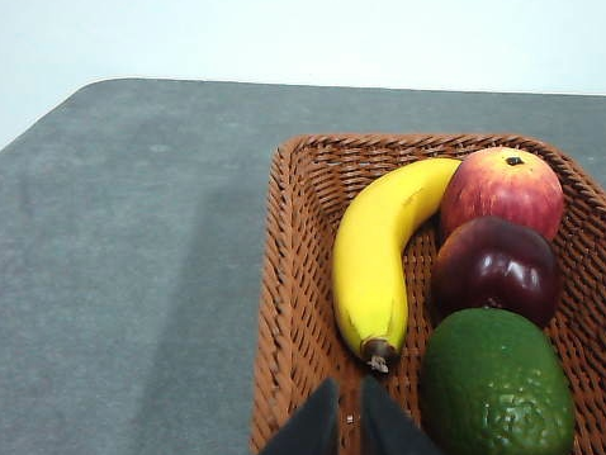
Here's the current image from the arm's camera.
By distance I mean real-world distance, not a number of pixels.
The direct distance between pixel 110,298 and pixel 309,437 works out to 0.281 m.
In the depth comparison of pixel 116,373 and pixel 266,385, the closer one is pixel 266,385.
The real-world distance between pixel 282,346 and pixel 387,131 is approximately 0.422 m.
Pixel 216,396 lies at roughly 0.280 m from the camera.
